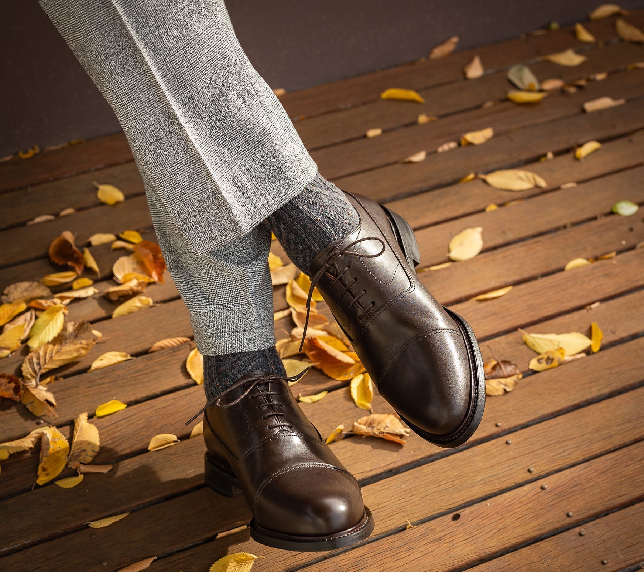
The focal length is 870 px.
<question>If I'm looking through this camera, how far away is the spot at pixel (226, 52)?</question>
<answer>30.0 inches</answer>
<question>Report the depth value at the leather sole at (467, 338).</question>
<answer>32.7 inches</answer>
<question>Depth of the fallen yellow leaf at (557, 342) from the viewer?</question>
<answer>39.5 inches</answer>
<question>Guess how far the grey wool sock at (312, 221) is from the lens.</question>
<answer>32.9 inches</answer>
